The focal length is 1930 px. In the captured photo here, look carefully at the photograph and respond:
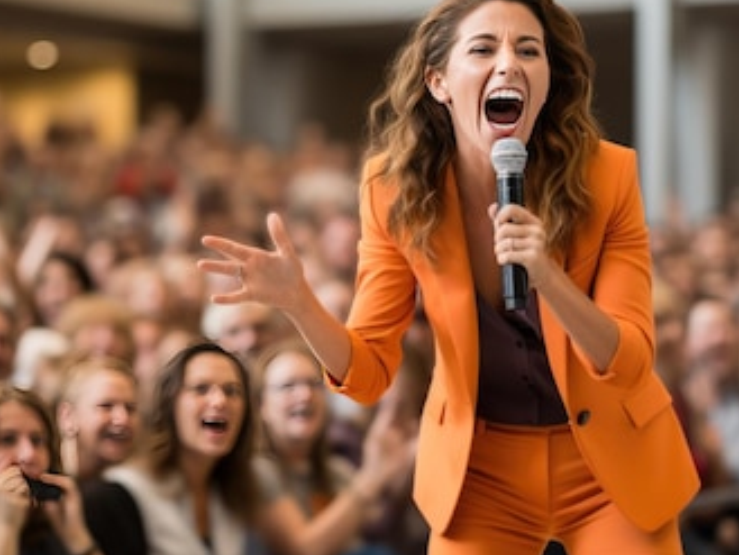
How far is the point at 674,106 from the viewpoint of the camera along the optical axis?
1637cm

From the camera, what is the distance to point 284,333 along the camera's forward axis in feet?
20.0

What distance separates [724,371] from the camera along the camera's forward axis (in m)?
6.69

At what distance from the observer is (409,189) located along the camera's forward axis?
2788mm

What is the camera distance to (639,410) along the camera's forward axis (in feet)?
9.15

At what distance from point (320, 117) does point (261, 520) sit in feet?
45.1

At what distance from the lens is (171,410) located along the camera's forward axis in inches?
171

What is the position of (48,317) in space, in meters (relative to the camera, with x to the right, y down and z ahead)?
(-1.12, 0.14, 6.68)

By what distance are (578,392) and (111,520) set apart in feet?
5.77

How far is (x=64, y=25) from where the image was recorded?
1629cm

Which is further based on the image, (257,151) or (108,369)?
(257,151)

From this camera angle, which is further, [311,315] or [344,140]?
[344,140]

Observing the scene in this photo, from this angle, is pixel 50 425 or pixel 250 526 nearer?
pixel 50 425

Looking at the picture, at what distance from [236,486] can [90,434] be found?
49cm

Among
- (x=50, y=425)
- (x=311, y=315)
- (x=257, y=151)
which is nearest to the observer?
(x=311, y=315)

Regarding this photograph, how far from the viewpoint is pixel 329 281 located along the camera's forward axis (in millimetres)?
6565

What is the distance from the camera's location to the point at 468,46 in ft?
9.03

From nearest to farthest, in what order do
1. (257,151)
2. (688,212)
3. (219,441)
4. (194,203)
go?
(219,441) < (194,203) < (257,151) < (688,212)

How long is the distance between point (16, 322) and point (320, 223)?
399 centimetres

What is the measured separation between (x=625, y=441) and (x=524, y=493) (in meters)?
0.17

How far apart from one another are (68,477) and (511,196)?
1.54m

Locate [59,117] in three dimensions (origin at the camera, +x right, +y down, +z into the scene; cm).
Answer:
(-225, -116, 1395)

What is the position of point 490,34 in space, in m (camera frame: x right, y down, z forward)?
(0.17, -0.34, 2.74)
